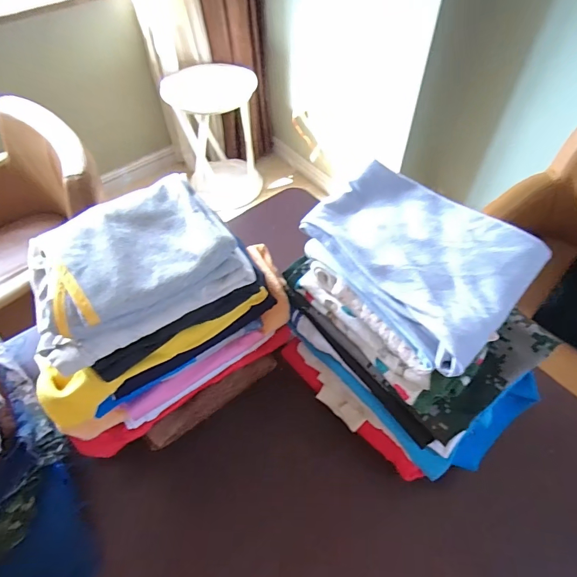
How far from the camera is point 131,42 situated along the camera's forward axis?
1853 mm

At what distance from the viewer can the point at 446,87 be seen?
1.618m

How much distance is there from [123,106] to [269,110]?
0.779 metres

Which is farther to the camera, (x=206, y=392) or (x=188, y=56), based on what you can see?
(x=188, y=56)

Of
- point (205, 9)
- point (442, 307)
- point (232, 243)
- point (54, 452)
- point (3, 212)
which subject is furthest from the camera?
point (205, 9)

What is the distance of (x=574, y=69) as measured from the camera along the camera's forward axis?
126.7cm

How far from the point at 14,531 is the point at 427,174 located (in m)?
1.764

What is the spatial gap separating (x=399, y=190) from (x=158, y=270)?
290 mm

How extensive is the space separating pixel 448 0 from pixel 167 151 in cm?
156.2

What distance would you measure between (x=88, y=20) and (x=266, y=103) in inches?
35.44

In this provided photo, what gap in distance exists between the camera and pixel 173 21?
176.6cm

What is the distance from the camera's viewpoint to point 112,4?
1.712 meters

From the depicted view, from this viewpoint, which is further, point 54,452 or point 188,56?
point 188,56

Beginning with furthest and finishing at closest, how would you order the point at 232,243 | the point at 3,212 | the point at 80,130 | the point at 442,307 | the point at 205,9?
the point at 80,130 > the point at 205,9 > the point at 3,212 > the point at 232,243 > the point at 442,307

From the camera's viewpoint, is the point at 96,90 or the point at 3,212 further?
the point at 96,90

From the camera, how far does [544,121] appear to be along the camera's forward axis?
4.650ft

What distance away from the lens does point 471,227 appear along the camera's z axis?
0.428 m

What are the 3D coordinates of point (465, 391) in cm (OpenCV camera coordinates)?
(20.7, 12.0, 45.6)

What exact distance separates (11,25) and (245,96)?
0.972 m

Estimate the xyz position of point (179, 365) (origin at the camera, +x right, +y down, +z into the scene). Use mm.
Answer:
(-141, 100, 507)

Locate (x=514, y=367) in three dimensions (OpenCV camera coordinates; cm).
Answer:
(26.8, 9.4, 46.3)

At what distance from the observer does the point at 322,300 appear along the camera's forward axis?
50.4 cm

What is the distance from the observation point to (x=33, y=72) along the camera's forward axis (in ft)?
5.826
